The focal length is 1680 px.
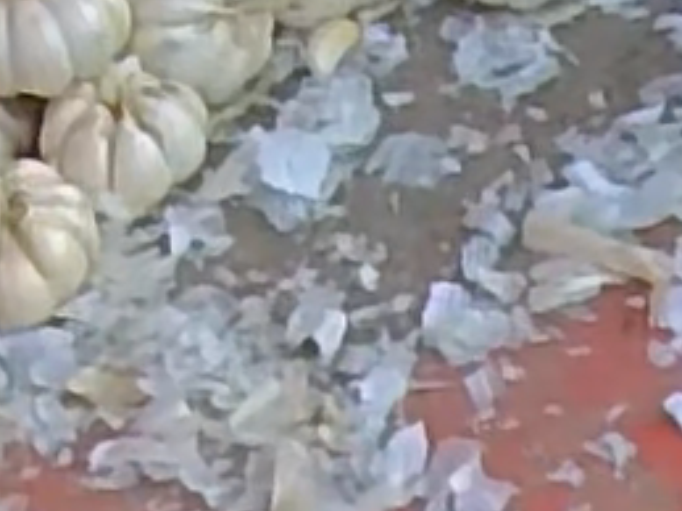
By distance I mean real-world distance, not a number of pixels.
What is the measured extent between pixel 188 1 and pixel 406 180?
10.5 centimetres

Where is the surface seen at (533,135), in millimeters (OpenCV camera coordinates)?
(71, -44, 615)

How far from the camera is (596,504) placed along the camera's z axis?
1.631 feet

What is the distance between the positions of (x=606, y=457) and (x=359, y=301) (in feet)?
0.342

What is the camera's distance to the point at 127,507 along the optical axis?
0.521 meters

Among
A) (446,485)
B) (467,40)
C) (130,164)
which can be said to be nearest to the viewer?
(446,485)

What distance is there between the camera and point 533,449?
1.690 ft

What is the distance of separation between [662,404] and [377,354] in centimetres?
9.3

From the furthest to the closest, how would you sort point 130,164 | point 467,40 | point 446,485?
1. point 467,40
2. point 130,164
3. point 446,485

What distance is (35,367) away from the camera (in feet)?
1.850

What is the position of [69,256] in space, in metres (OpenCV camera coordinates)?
(-0.091, 0.000, 0.569)

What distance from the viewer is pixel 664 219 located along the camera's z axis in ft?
1.876

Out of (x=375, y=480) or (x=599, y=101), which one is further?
(x=599, y=101)

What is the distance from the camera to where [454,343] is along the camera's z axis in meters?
0.547

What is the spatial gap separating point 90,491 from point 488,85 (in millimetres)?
221

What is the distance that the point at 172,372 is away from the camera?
55.3cm

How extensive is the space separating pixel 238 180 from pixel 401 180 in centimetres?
5.9

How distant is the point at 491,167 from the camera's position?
0.606 m

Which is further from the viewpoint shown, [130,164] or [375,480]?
[130,164]

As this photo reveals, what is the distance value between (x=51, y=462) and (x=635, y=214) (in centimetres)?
21.1

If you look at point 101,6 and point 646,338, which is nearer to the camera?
point 646,338

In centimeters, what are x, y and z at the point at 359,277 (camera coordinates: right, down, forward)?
(0.6, 0.8, 57.4)

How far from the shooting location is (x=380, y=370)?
54.4 centimetres
